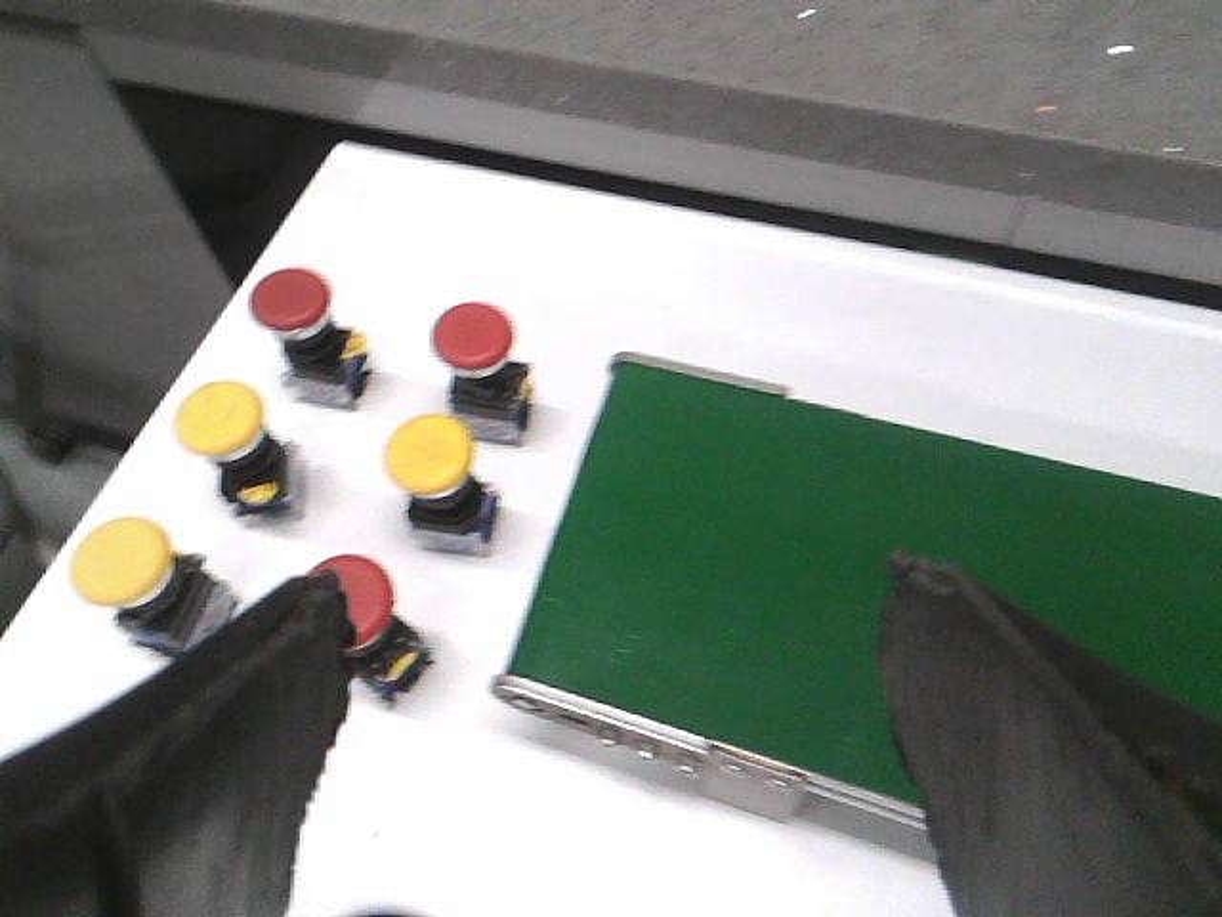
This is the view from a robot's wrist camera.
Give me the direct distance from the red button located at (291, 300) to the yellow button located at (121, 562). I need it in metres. About 0.137 m, straight-line.
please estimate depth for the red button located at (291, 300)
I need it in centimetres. The camera is 43.7 cm from the red button located at (291, 300).
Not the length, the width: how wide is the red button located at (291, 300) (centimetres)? The red button located at (291, 300): about 3.6 cm.
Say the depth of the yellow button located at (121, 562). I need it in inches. Maybe 14.3 in.
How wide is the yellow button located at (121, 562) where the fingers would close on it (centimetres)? That'd be about 3.8 cm.
